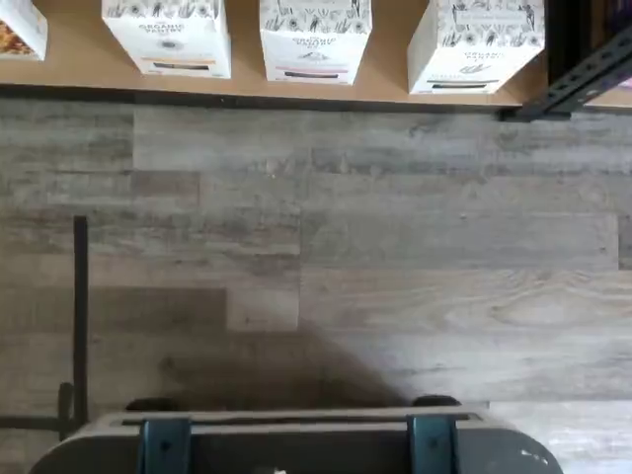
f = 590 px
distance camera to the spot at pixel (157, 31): 26 in
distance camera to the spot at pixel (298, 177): 35 in
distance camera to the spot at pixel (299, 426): 22 in
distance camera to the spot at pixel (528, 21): 26 in
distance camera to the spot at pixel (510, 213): 36 in
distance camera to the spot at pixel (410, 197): 35 in
